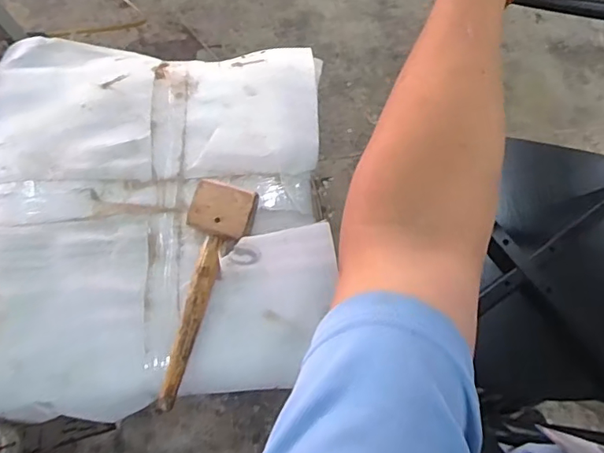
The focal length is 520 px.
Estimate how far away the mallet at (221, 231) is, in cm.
64.9
